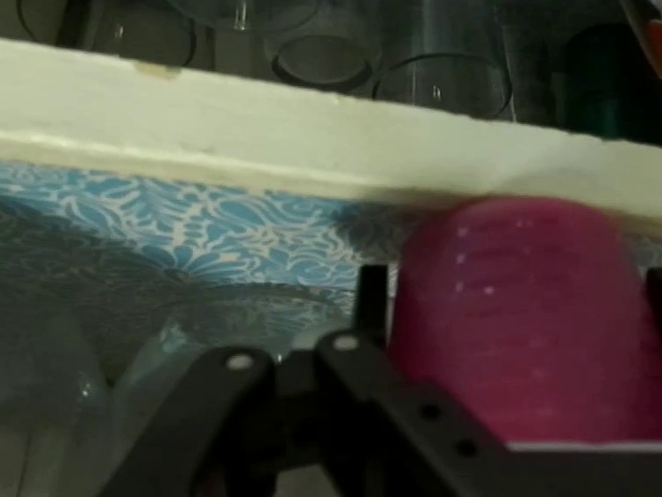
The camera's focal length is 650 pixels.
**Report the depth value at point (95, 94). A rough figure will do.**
The depth is 5 in.

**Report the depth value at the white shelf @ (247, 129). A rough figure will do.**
The depth is 5 in.

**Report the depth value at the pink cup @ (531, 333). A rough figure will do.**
The depth is 5 in.

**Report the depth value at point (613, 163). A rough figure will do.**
The depth is 6 in.

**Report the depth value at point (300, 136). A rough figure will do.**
The depth is 6 in.

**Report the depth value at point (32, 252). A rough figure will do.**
The depth is 7 in.

